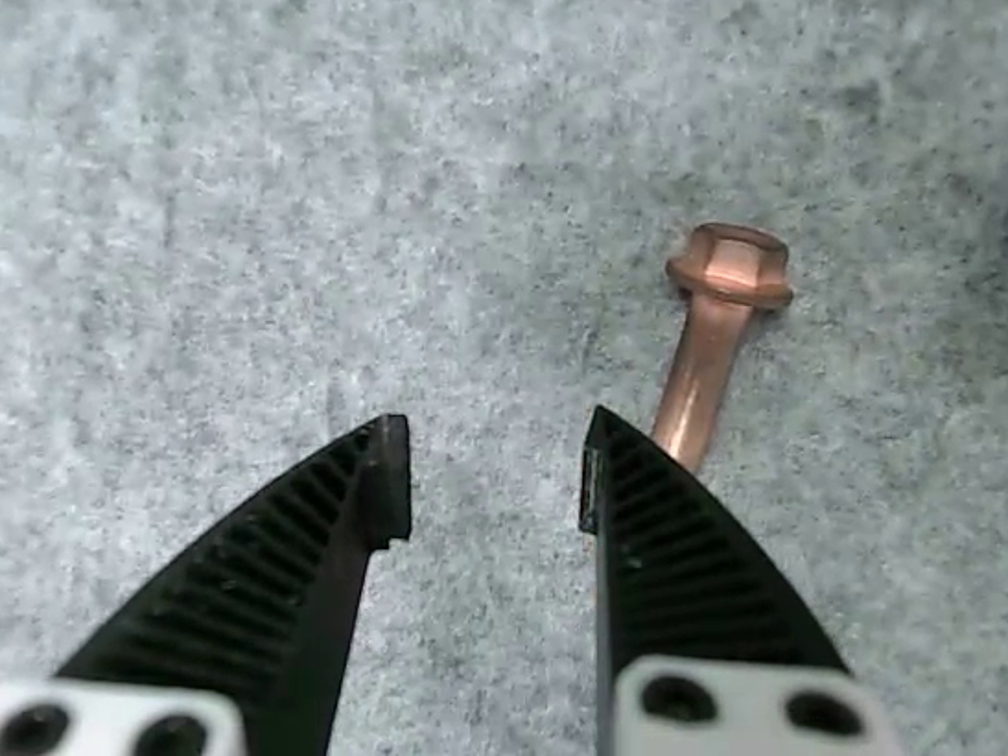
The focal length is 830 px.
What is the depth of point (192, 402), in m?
0.153
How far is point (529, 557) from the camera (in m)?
0.162
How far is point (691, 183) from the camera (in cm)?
14.2
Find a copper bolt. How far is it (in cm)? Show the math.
Location: (732, 266)
Edge pixels: (656, 413), (757, 230)
Size in the image = √((757 − 656)² + (413 − 230)²) = 209 px
True size ≈ 3.6 cm
Depth = focal length × true size / size in the image = 830 × 3.6 / 209 = 14.3 cm
